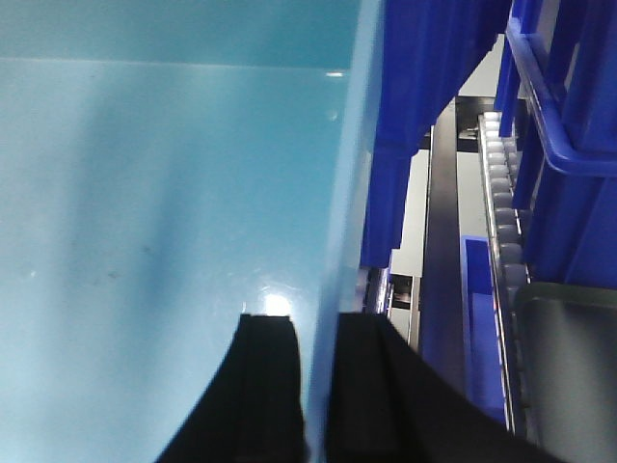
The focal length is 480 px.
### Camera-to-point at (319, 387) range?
89 millimetres.

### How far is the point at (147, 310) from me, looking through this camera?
216 millimetres.

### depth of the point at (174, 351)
213 millimetres.

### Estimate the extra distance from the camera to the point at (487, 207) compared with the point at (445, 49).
231 millimetres.

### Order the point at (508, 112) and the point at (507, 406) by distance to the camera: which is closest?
The point at (507, 406).

